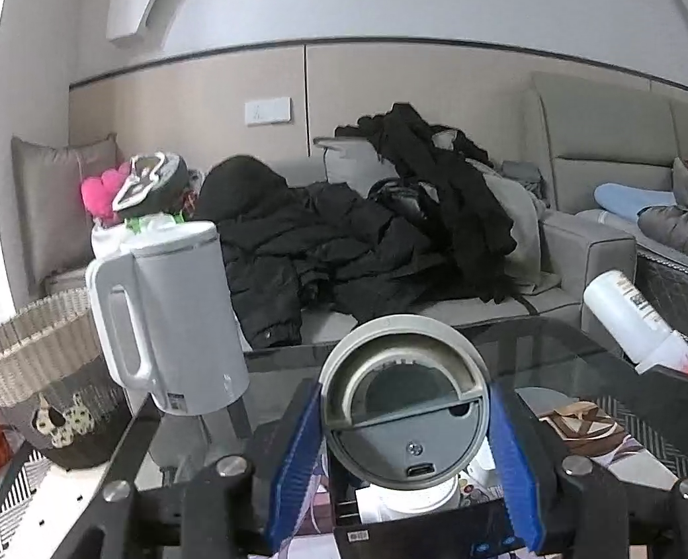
* **farther target (pixel 283,114, pixel 544,463):** Pixel 283,114.
* **pixel 389,339 depth:** 0.12 metres.
* **camera-nearest of pixel 297,170 and pixel 433,399:** Pixel 433,399.
* **Distance (pixel 283,114, pixel 169,122):** 0.46 metres.
* **pixel 169,122 camera depth:** 1.40 metres.
* **pixel 466,128 depth estimate:** 1.49 metres.
